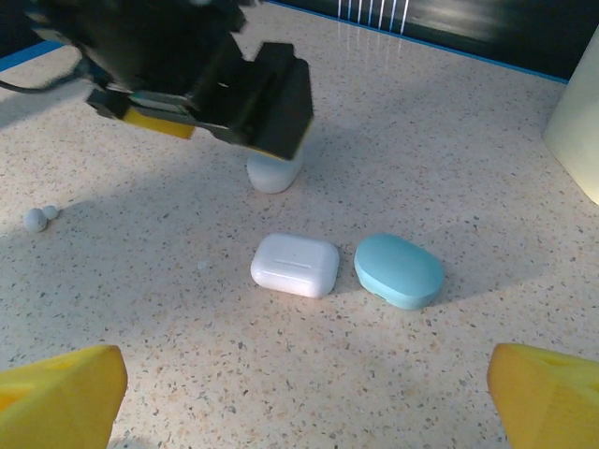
If I add a logo on one half, which half makes it overlap the teal case at x=399, y=270, left or right? Answer: right
To slide the teal case at x=399, y=270 away from the centre of the photo, which side of it should you push on, right or left? Answer: left
